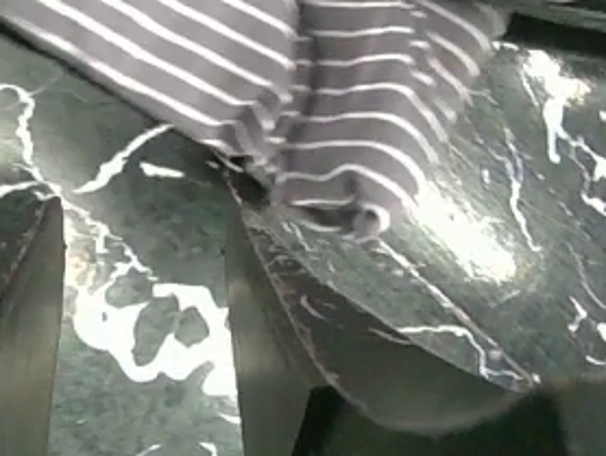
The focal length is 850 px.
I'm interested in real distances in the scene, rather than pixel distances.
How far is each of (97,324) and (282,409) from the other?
9.3cm

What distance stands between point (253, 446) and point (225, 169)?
0.295 feet

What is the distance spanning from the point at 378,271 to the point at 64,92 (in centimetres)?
10.7

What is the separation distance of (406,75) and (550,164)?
0.12 metres

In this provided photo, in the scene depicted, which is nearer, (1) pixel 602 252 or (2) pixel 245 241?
(2) pixel 245 241

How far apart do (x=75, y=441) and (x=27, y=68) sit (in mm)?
80

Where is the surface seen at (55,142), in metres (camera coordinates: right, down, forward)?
(-0.051, -0.017, 0.171)

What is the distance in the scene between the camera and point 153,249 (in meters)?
0.19

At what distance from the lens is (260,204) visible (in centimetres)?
21.1

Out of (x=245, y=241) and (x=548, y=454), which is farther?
(x=245, y=241)

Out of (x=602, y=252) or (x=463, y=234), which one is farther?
(x=602, y=252)

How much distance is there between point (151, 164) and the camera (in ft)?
0.62

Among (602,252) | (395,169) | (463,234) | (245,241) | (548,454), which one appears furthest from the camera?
(602,252)

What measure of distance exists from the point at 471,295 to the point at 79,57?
0.497 feet

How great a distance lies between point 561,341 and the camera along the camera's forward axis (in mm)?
307

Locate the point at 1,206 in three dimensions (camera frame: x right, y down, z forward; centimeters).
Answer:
(-6.0, -0.4, 16.4)

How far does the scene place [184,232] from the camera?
0.20m

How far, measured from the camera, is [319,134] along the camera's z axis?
19.7cm

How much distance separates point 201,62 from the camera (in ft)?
0.60

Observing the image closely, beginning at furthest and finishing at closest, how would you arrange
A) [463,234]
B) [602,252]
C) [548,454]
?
[602,252]
[463,234]
[548,454]

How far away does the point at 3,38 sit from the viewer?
16.0cm

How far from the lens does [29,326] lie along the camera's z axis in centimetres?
10.6

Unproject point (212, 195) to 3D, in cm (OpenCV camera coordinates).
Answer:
(-2.1, -0.8, 20.0)
